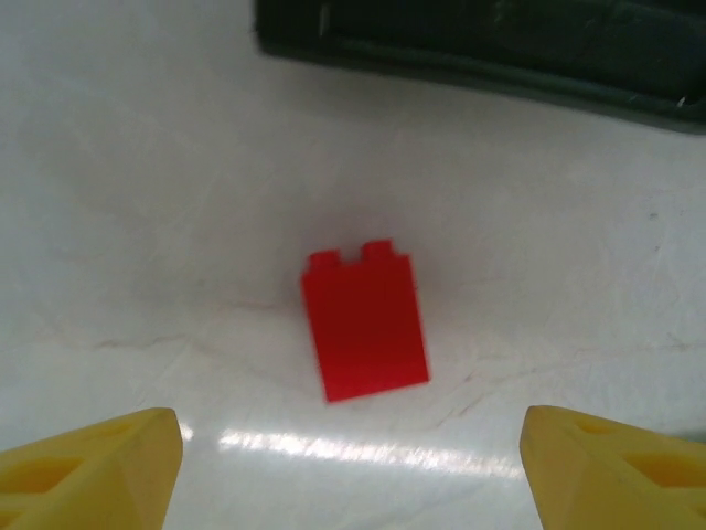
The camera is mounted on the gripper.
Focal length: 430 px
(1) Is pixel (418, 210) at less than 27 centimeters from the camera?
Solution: yes
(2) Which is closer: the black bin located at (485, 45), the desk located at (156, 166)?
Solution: the black bin
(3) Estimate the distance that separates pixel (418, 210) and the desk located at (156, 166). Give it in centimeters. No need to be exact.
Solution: approx. 8 centimeters
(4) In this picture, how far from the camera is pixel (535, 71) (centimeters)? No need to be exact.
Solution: approx. 10 centimeters
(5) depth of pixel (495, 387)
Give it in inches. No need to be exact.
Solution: approx. 6 inches
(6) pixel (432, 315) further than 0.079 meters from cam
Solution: yes
